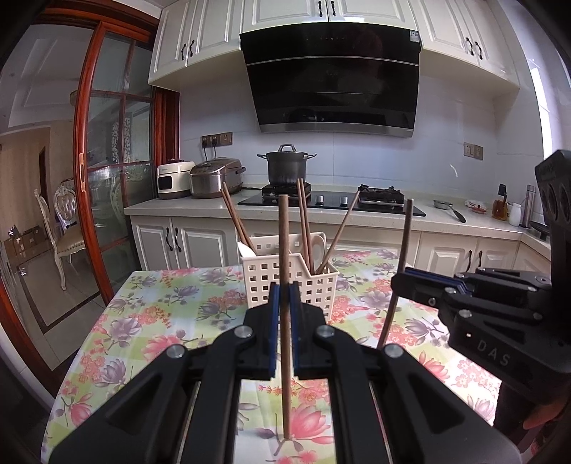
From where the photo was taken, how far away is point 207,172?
109.1cm

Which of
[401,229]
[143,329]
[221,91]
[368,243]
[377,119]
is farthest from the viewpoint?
[221,91]

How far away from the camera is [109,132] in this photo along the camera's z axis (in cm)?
96.6

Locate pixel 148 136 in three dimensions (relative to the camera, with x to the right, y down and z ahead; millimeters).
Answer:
(-1039, -758, 1326)

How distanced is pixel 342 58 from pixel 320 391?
4.063 feet

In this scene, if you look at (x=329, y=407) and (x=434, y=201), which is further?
(x=434, y=201)

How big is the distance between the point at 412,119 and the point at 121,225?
193.0 cm

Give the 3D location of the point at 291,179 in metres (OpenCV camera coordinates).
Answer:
(0.033, -0.262, 1.020)

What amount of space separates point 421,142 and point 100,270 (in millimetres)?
2120

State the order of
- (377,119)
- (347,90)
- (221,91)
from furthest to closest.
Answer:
(221,91) → (377,119) → (347,90)

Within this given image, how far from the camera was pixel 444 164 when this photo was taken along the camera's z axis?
1.072 meters

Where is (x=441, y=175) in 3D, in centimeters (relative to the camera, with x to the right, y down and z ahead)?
(99.7, -38.0, 110.3)

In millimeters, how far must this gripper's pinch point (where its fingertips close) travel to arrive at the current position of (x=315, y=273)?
252

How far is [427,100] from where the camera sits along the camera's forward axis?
97.0cm

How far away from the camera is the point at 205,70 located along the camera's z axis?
1029 millimetres

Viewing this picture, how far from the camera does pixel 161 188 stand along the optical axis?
3.947ft

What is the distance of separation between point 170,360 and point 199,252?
1.032m

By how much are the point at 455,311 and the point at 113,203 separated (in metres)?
1.625

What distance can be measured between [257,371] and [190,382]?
0.025m

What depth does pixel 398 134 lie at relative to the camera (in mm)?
1029

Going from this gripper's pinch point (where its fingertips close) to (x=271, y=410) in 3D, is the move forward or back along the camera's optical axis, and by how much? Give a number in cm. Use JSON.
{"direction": "forward", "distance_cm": 7.9}

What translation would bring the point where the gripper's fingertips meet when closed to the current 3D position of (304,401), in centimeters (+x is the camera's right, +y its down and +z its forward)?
(2.7, 17.8, 9.3)

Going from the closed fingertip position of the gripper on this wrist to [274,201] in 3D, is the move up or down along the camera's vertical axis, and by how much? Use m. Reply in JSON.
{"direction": "up", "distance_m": 0.188}

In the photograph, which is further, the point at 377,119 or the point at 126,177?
the point at 126,177

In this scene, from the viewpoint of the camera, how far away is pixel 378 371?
62mm

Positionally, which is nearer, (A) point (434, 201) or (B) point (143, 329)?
(B) point (143, 329)
